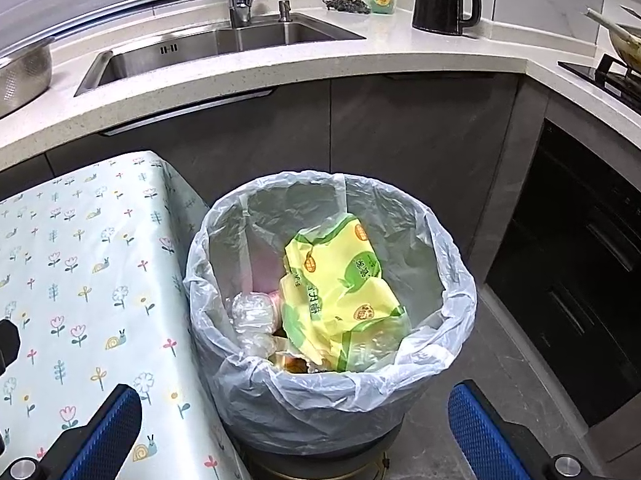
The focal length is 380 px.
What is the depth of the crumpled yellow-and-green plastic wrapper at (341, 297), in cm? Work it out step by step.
Actual size ≈ 11.6 cm
Edges: (282, 328), (382, 277)
Size in the image = √((382 - 282)² + (328 - 277)²) = 112 px
Depth = focal length · actual size / size in the image = 380 · 11.6 / 112 = 39.4 cm
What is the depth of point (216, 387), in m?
0.30
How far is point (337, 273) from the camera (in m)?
0.40
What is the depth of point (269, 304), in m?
0.42
